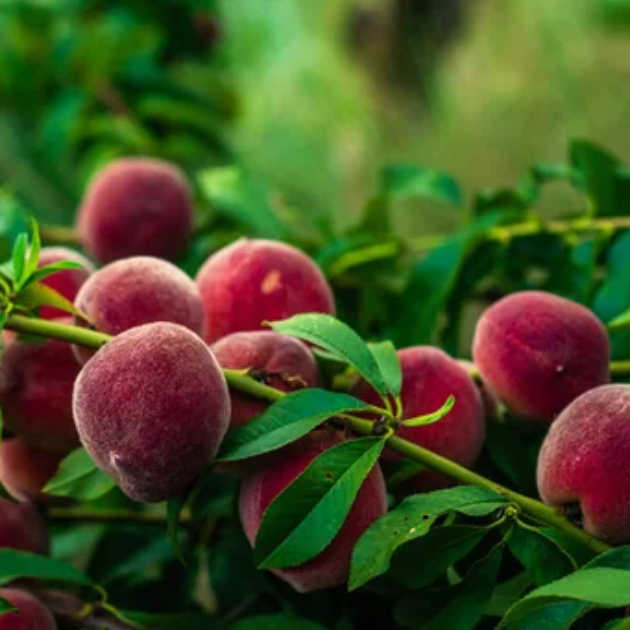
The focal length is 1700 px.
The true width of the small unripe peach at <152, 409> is 53 mm.
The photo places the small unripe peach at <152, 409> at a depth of 585 mm.
